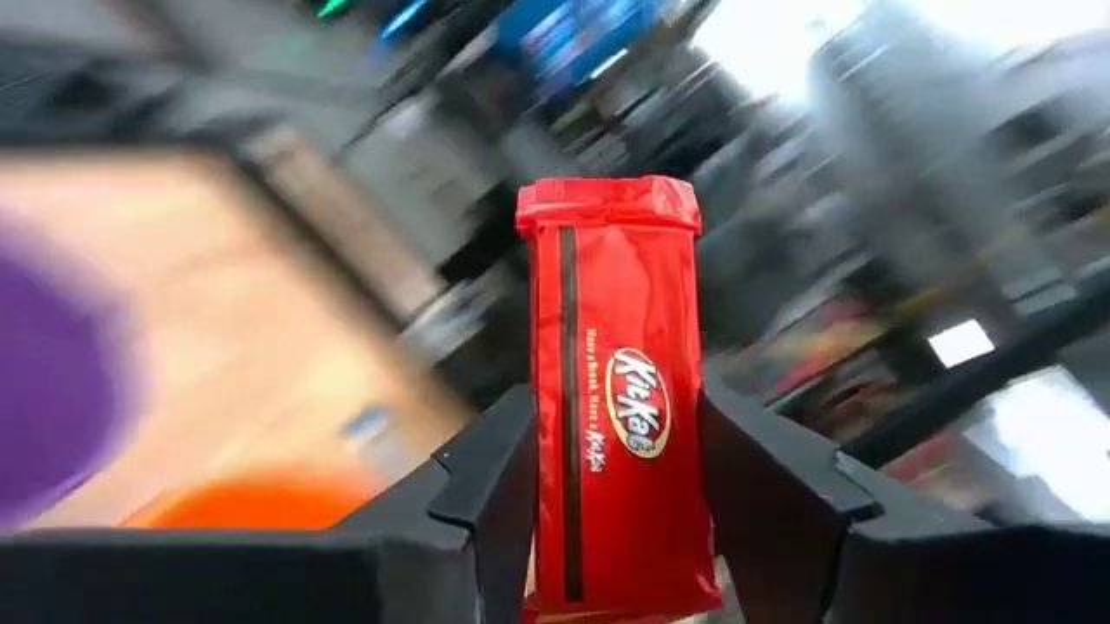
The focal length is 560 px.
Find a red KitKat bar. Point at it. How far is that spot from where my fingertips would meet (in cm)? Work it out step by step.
Where the fingertips would meet: pixel (611, 415), depth ≈ 11.0 cm
Red KitKat bar: pixel (611, 347), depth ≈ 10.2 cm
Forward = object depth - fingertip depth = 10.2 - 11.0 = -0.8 cm
Right of the fingertips ≈ -0.1 cm
Down from the fingertips ≈ -1.4 cm
Total distance = sqrt(forward^2 + right^2 + down^2) = sqrt((-0.8)^2 + (-0.1)^2 + (-1.4)^2) = 1.6 cm
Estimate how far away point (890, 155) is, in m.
3.466
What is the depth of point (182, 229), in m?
0.484
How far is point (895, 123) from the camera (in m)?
3.423
